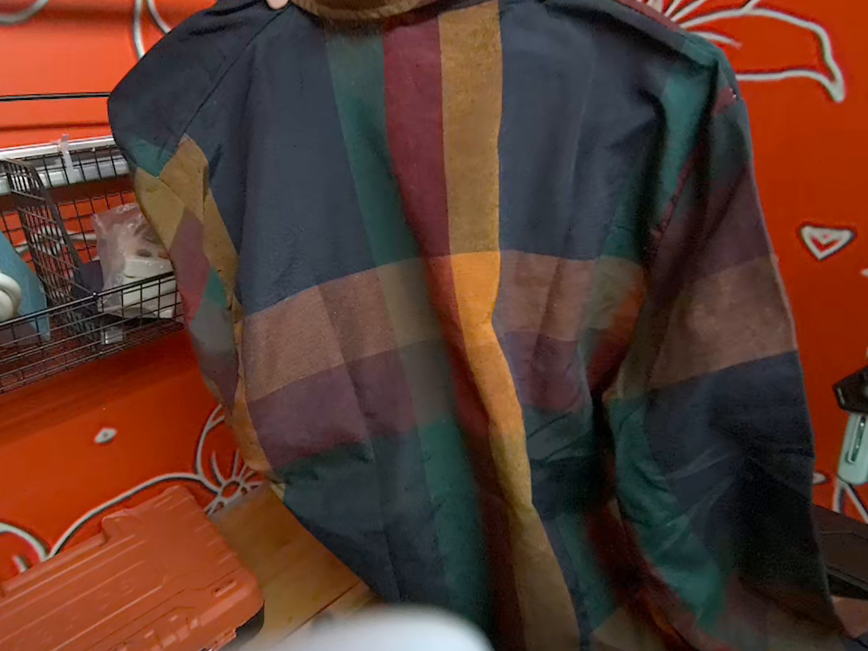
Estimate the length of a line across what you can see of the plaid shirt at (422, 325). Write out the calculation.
Real size ~ 34.9 cm
Edge pixels: (204, 374), (771, 248)
Size in pixels = sqrt((771 - 204)**2 + (374 - 248)**2) = 581 px
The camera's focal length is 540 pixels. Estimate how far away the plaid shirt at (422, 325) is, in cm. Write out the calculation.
Depth = focal length * real size / size in pixels = 540 * 34.9 / 581 = 32.4 cm
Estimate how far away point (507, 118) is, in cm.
31.4
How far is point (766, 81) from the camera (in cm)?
55.1
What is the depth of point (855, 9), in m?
0.488
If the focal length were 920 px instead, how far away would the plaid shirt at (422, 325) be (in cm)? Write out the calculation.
Depth = focal length * real size / size in pixels = 920 * 34.9 / 581 = 55.3 cm
